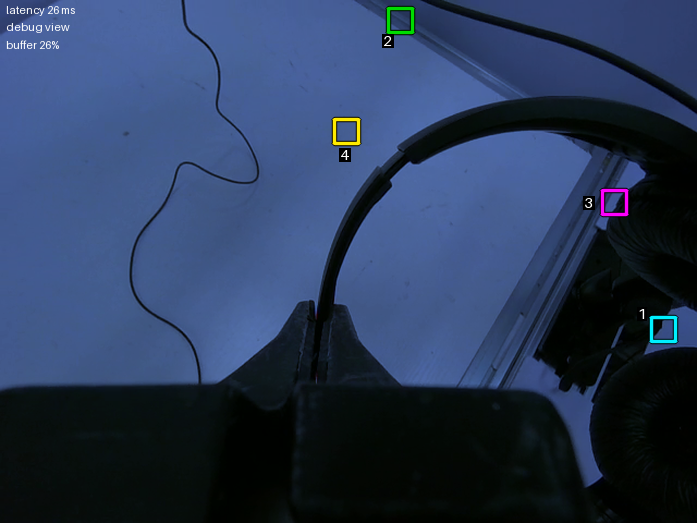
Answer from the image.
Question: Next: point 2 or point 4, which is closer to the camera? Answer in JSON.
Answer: {"result": "point 4"}

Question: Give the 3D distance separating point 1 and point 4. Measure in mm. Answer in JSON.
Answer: {"result_mm": 463}

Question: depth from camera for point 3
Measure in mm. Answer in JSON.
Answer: {"result_mm": 569}

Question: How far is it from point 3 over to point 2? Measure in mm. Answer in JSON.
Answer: {"result_mm": 413}

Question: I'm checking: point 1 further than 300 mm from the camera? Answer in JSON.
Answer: {"result": true}

